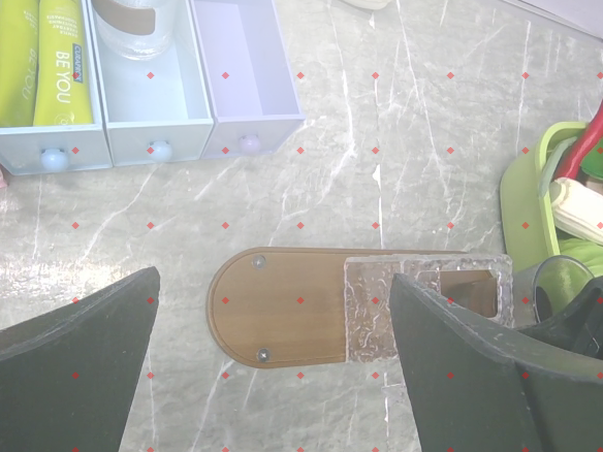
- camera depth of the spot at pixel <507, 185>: 19.1 inches
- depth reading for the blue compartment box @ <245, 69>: 15.9 inches
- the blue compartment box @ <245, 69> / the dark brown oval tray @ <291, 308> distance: 9.4 inches
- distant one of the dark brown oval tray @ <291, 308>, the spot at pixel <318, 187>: the spot at pixel <318, 187>
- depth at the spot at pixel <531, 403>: 2.5 inches
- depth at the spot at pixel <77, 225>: 12.5 inches
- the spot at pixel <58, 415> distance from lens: 3.3 inches
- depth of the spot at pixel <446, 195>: 18.7 inches
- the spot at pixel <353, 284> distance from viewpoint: 14.2 inches
